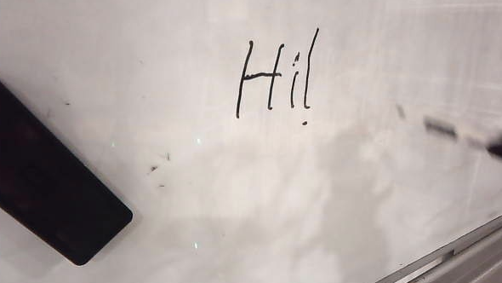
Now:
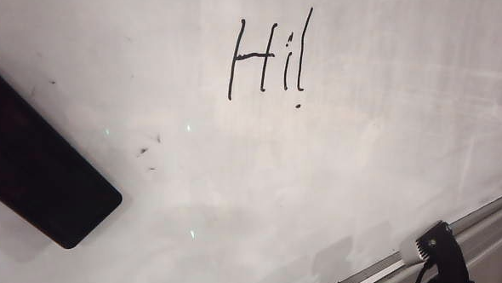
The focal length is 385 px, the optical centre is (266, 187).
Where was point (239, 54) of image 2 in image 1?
[247, 74]
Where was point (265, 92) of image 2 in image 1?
[272, 110]
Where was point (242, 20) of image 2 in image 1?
[250, 41]
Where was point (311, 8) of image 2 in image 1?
[317, 28]
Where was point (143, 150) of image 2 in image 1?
[153, 168]
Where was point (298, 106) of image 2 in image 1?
[304, 123]
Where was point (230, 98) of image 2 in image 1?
[238, 116]
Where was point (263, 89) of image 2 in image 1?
[270, 108]
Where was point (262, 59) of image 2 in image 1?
[269, 78]
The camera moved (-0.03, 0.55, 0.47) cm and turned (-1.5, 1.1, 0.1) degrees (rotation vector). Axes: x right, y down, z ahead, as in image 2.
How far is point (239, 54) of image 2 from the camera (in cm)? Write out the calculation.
Match in image 1: (247, 74)
Lens distortion: small
Corrected for the turn = (247, 74) rotated by (1.5, -1.1, -0.1) degrees = (239, 63)
Parallax in y = 63 - 54 = 9 px, too small to triangulate
Depth by eye ~ 31.7 cm
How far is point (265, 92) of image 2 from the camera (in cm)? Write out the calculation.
Match in image 1: (272, 110)
Lens distortion: small
Corrected for the turn = (272, 110) rotated by (1.5, -1.1, -0.1) degrees = (264, 99)
Parallax in y = 99 - 92 = 7 px, too small to triangulate
Depth by eye ~ 34.7 cm
